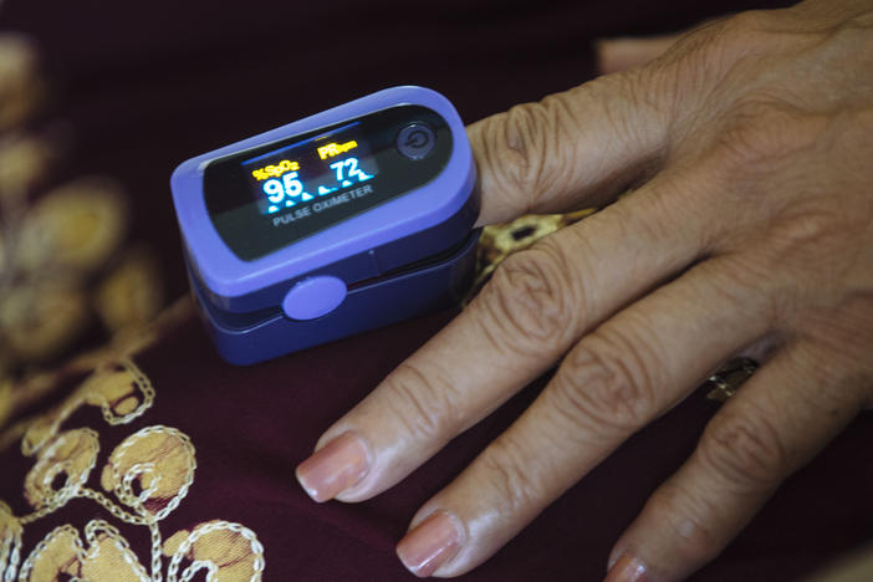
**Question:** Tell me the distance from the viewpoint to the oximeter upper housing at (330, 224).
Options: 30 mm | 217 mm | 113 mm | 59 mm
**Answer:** 217 mm

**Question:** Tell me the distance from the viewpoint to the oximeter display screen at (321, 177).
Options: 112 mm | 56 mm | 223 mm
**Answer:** 223 mm

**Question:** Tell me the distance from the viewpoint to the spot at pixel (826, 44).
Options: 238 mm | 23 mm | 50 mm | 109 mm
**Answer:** 238 mm

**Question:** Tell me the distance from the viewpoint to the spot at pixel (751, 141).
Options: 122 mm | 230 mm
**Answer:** 230 mm

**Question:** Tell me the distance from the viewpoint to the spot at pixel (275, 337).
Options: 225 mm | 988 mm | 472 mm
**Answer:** 225 mm

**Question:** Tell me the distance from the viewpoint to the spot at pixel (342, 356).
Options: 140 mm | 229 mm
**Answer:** 229 mm

